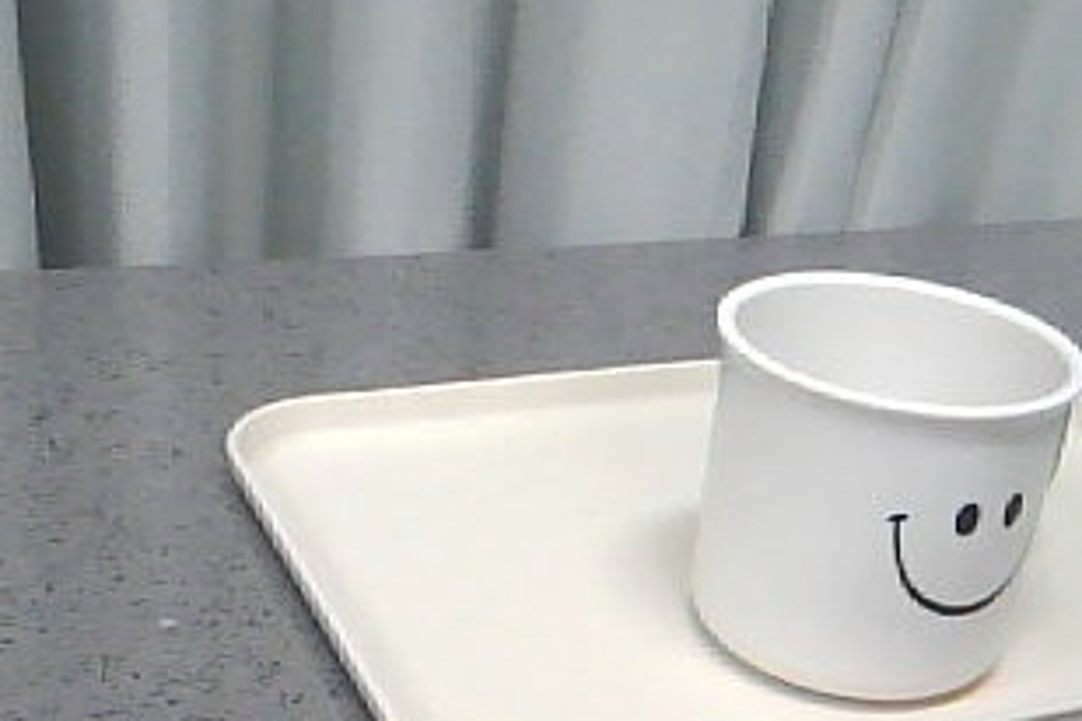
### I'd like to know the width of the mug @ (887, 484). In mm, please.
About 84 millimeters across.

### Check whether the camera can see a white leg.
nope

